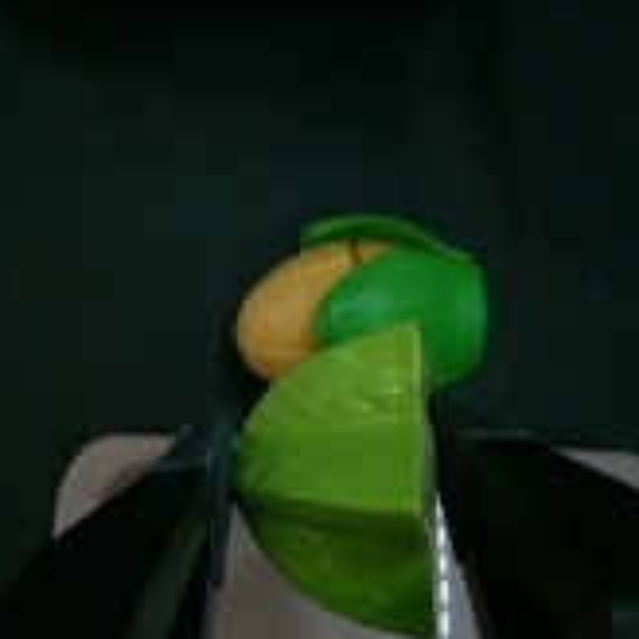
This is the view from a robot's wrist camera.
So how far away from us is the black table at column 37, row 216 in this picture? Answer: Approx. 0.199 meters
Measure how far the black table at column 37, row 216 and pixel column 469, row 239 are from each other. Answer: Approx. 0.150 meters
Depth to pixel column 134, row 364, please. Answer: Approx. 0.197 meters
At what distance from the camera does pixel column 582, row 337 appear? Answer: Approx. 0.228 meters
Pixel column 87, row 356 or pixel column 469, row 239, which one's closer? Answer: Pixel column 87, row 356
